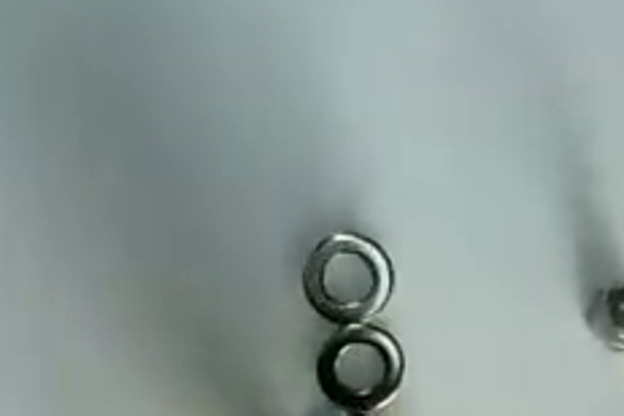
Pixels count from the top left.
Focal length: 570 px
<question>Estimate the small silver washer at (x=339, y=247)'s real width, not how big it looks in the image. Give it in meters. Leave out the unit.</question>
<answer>0.018</answer>
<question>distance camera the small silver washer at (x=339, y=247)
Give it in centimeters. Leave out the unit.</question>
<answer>11.8</answer>
